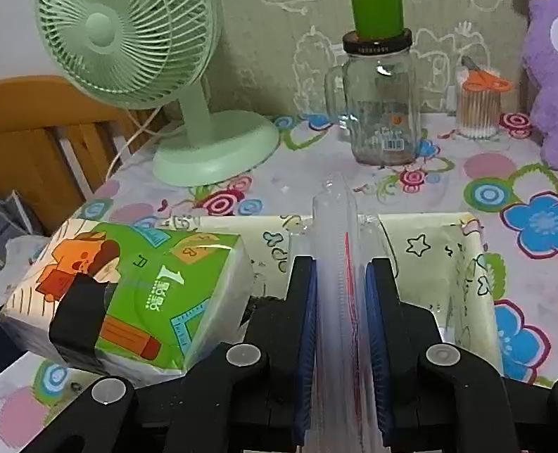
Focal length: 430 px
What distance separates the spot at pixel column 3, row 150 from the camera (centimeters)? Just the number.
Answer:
86.6
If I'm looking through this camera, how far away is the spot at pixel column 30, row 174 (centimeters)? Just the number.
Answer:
88.0
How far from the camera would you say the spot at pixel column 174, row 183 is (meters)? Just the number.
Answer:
0.515
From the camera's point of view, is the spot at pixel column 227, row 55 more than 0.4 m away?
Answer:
Yes.
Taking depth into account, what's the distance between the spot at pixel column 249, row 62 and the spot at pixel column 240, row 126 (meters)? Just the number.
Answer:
0.103
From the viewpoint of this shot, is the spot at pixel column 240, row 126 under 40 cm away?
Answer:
No.
